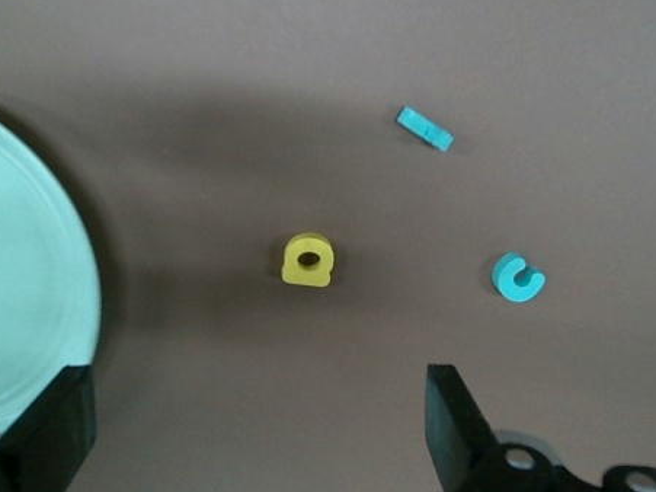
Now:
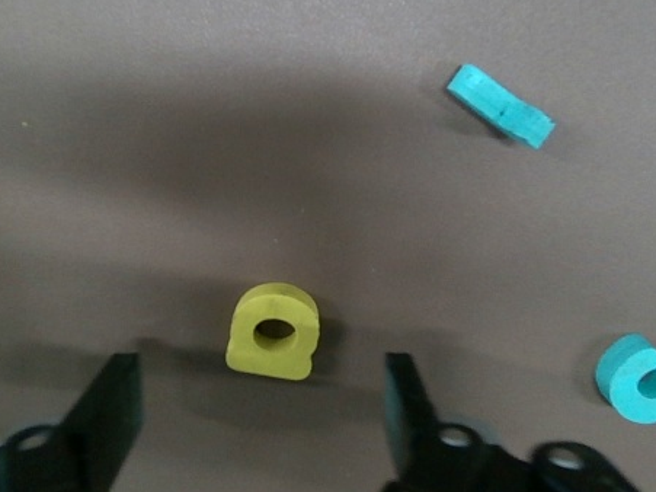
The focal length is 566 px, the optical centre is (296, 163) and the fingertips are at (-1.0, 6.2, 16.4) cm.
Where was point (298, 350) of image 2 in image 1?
[323, 269]
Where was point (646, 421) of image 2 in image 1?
[520, 300]
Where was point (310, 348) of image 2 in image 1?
[329, 268]
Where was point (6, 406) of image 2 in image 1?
[160, 308]
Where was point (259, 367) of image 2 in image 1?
[301, 280]
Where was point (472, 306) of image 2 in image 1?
[418, 241]
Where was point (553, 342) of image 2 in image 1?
[466, 260]
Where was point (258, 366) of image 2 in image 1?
[300, 280]
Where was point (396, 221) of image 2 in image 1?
[372, 194]
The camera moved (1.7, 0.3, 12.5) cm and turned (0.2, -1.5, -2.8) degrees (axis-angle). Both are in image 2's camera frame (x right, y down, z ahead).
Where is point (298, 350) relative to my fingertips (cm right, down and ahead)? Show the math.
Match in image 1: (323, 269)
Lens distortion: small
With the camera's turn undone = (323, 269) rotated by (-0.2, 1.5, 2.8) degrees = (333, 273)
Disparity in y = 273 - 350 = -77 px
Pixels from centre = 273 - 163 = 110 px
Depth = (focal length * move down - pixels from centre * move ahead) / disparity = (566 * 0.3 - 110 * 12.5) / (-77) = (169.8 - 1375) / (-77) = -1205.2 / (-77) = 15.7 cm
Right of the camera = (x - centre x) * depth / focal length = (298 - 296) * 15.7 / 566 = 0.1 cm
Down from the camera = (y - centre y) * depth / focal length = (350 - 163) * 15.7 / 566 = 5.2 cm
Offset = (right, down, depth) - fingertips = (0.1, 5.2, 15.7) - (-1.0, 6.2, 16.4) = (1.1, -1.0, -0.7) cm
Is that point where the fingertips would close? maybe
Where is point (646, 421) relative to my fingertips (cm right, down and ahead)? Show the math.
Match in image 1: (520, 300)
Lens distortion: small
With the camera's turn undone = (520, 300) rotated by (-0.2, 1.5, 2.8) degrees = (530, 315)
Disparity in x = 530 - 646 = -116 px
Pixels from centre = 530 - 296 = 234 px
Depth = (focal length * move right - pixels from centre * move ahead) / disparity = (566 * 1.7 - 234 * 12.5) / (-116) = (962.2 - 2925) / (-116) = -1962.8 / (-116) = 16.9 cm
Right of the camera ~ 10.6 cm
Down from the camera ~ 7.8 cm
Offset = (right, down, depth) - fingertips = (10.6, 7.8, 16.9) - (-1.0, 6.2, 16.4) = (11.6, 1.6, 0.5) cm
Is that point where the fingertips would close? no
